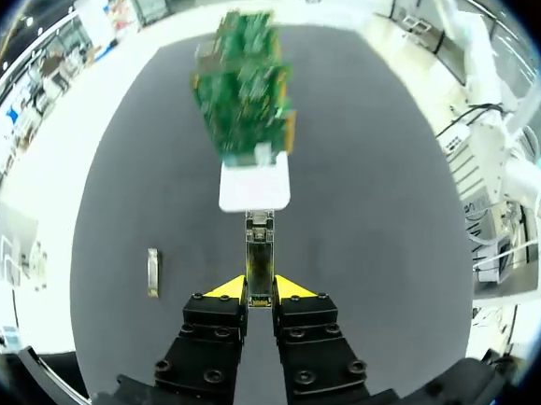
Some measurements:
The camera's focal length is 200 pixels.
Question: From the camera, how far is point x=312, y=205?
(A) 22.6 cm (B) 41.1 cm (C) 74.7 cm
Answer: (A) 22.6 cm

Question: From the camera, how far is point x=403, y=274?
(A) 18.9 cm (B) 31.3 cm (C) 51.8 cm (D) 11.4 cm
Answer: (A) 18.9 cm

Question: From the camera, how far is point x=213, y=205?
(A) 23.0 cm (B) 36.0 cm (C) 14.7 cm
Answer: (A) 23.0 cm

